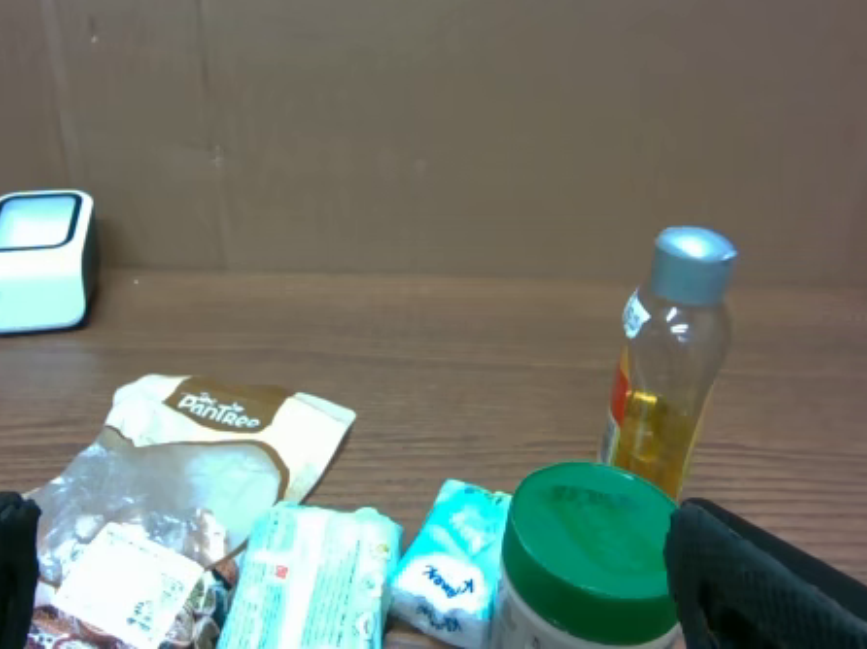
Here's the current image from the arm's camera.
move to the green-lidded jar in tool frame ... Right: 71 mm; down: 102 mm; forward: 72 mm
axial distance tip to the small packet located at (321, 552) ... 136 mm
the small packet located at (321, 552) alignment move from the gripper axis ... Left: 21 mm; down: 149 mm
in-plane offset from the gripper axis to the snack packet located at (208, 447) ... Left: 90 mm; down: 155 mm
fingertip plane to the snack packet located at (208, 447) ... 217 mm
